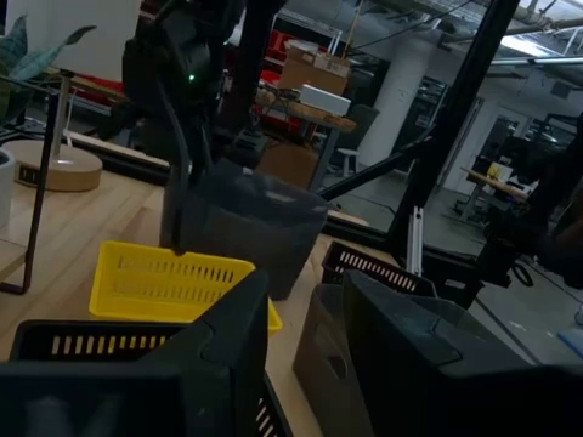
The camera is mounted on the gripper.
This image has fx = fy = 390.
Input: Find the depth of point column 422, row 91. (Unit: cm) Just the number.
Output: 430.8
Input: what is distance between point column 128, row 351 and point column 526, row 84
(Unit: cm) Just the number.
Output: 485.8
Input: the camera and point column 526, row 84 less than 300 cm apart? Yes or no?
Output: No.
